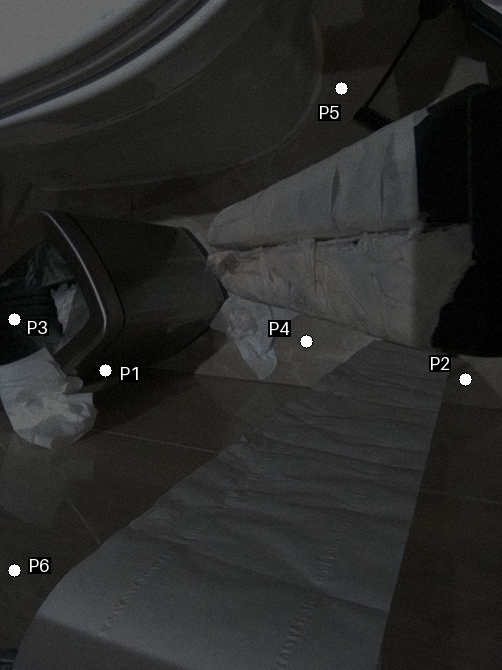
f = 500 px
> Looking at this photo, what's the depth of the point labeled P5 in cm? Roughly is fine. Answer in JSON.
{"result_cm": 66}
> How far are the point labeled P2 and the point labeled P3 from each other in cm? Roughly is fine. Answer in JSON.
{"result_cm": 60}
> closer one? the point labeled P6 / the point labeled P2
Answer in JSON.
{"result": "point labeled P6"}
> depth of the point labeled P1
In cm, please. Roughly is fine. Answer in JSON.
{"result_cm": 59}
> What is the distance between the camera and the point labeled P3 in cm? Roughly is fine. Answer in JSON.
{"result_cm": 65}
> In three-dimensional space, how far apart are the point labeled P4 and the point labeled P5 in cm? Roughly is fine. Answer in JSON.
{"result_cm": 36}
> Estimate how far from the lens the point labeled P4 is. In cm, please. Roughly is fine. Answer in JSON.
{"result_cm": 74}
